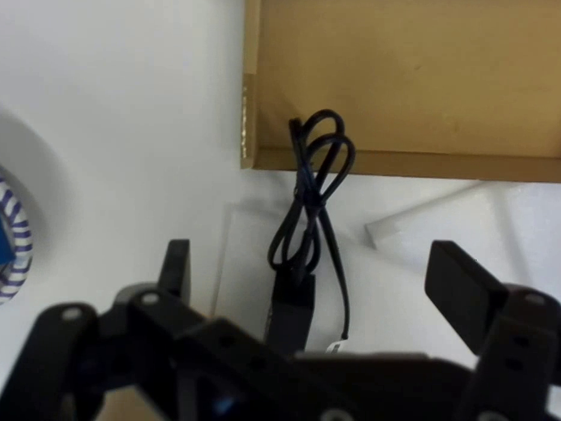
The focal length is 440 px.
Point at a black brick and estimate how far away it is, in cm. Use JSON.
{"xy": [291, 307], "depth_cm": 28.3}
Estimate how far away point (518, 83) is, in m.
0.281
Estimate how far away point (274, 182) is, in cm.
32.4
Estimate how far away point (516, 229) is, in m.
0.313
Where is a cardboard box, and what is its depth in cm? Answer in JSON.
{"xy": [424, 79], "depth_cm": 28.4}
